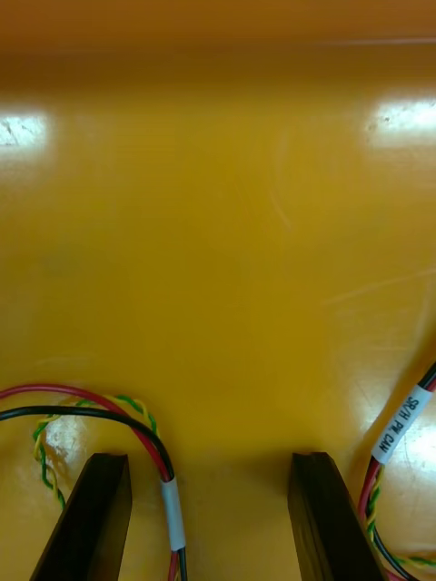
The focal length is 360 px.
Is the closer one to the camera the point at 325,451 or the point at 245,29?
the point at 245,29

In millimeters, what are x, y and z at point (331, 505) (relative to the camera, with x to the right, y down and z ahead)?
(28, 50, 82)

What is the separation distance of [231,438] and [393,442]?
0.045m

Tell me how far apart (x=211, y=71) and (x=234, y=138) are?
0.015 meters

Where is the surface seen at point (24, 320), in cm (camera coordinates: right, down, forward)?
(-4.8, 0.8, 9.2)

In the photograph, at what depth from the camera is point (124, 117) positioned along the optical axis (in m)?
0.079

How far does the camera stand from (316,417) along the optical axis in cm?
9.9

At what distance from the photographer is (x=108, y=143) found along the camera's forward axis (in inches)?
3.18

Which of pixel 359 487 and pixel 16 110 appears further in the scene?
pixel 359 487

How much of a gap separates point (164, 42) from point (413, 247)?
73mm

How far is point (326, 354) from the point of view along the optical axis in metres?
0.094

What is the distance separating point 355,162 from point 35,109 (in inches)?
2.87

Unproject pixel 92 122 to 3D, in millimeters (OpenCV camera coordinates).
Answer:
(-26, -38, 80)

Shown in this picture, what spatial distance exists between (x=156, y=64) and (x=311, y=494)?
0.104m

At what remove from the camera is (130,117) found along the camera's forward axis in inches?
3.12

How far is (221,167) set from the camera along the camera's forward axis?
82 millimetres

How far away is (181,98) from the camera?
0.257ft

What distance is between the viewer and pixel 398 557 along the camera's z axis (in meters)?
0.111

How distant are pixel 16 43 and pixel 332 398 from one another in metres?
0.112

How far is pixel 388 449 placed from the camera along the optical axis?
0.099 meters

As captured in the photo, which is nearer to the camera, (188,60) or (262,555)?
(188,60)
